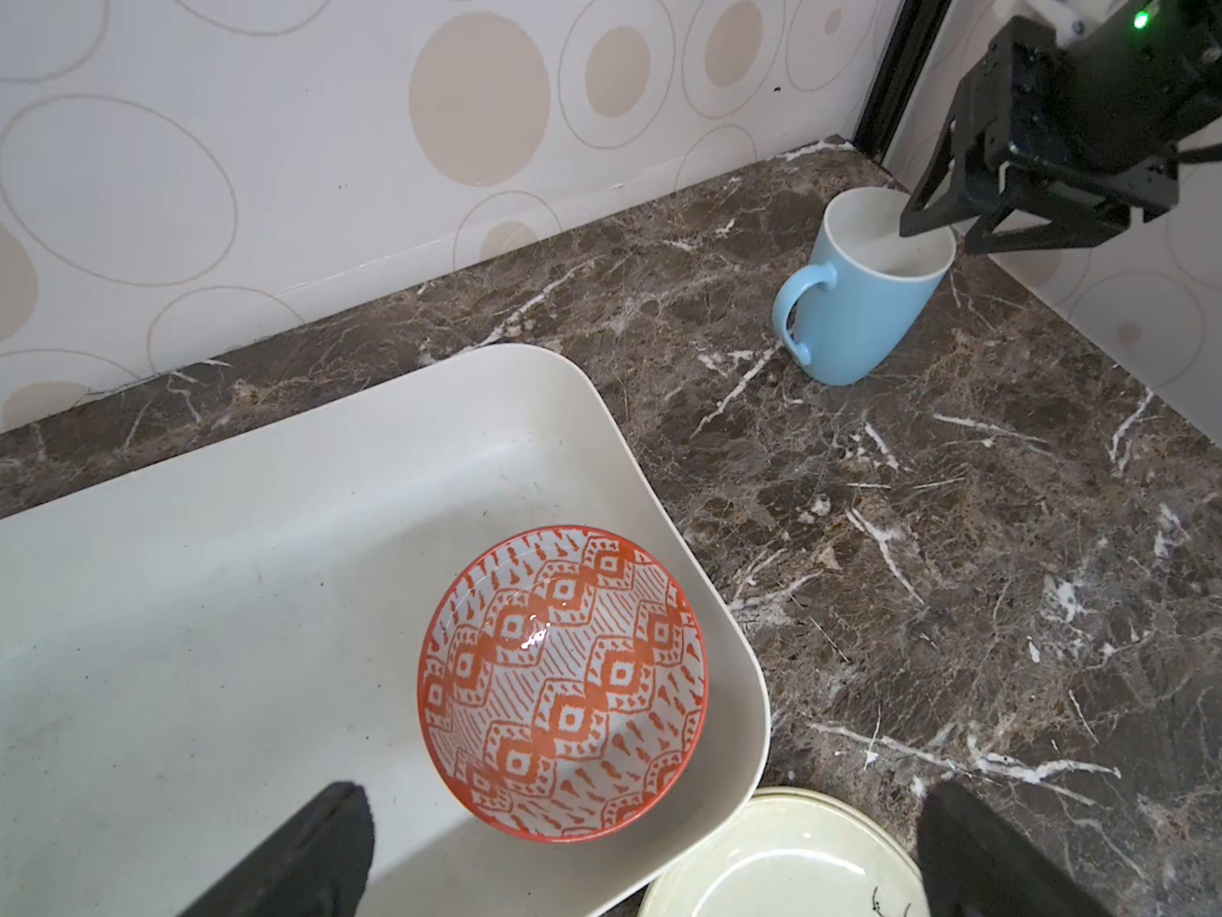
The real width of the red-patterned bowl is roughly 11.6 cm.
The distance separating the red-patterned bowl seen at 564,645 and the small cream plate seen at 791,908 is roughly 15.5 cm.
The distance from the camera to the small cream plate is 26.0 cm.
